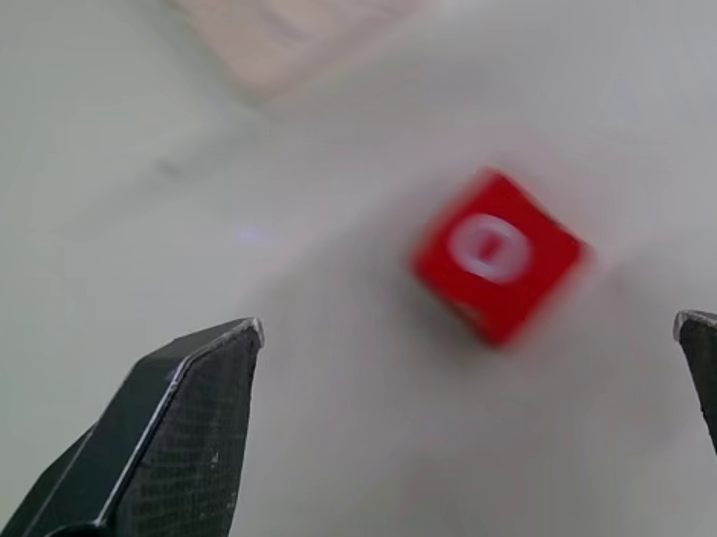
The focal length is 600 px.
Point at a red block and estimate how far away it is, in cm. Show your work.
Pixel: (496, 257)
Opposite edges: (448, 212), (546, 301)
Span in the image = sqrt((546 - 448)**2 + (301 - 212)**2) = 132 px
Real span ~ 2.7 cm
Depth = focal length * real span / span in the image = 600 * 2.7 / 132 = 12.3 cm
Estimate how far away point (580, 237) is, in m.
0.130
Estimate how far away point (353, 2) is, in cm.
14.9
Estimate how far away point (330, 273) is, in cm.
13.1
